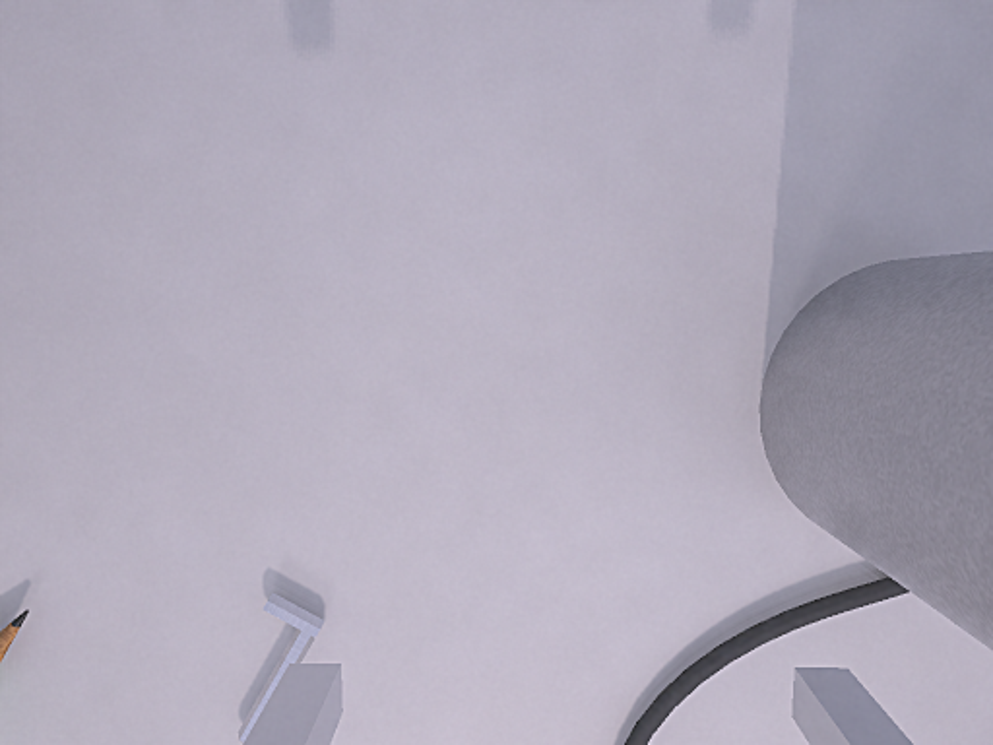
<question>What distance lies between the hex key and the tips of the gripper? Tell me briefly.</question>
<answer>roughly 10.7 cm</answer>
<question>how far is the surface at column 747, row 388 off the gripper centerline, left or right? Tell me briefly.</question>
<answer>5.8 cm to the right, roughly.</answer>
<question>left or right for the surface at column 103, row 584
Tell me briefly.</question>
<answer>Left, I think.</answer>
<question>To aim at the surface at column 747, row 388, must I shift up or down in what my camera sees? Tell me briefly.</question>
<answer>Up, as the camera sees it.</answer>
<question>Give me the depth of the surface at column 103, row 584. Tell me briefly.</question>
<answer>Depth: 21.3 cm.</answer>
